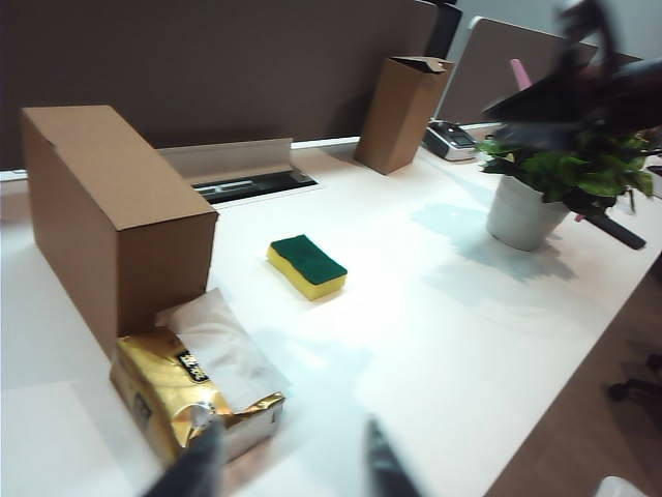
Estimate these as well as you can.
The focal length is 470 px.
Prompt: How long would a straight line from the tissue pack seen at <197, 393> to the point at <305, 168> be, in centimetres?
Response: 67.3 cm

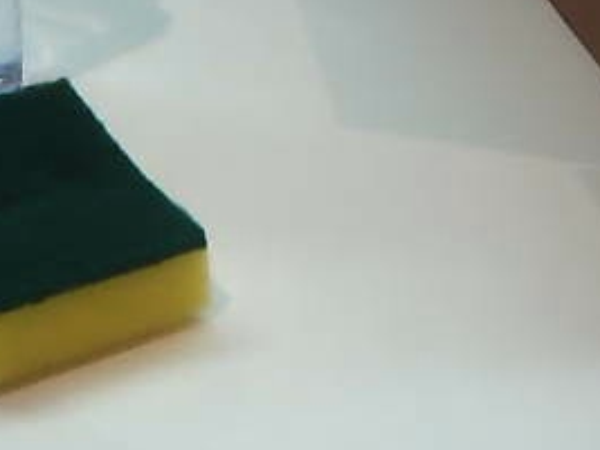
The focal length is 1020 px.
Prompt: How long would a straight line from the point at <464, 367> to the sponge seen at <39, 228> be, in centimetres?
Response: 12.9 cm

